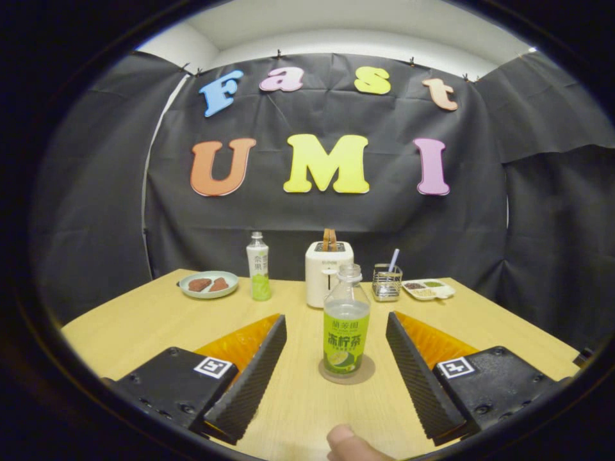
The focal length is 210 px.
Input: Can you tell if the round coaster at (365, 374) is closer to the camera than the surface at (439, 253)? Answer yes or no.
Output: Yes.
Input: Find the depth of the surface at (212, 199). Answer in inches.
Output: ~31.7 inches.
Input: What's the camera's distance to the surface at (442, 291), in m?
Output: ~0.509 meters.
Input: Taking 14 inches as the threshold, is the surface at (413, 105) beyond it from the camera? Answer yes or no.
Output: Yes.
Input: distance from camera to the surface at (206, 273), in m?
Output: ~0.676 meters.
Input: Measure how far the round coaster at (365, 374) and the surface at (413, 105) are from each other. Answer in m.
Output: ~1.168 meters.
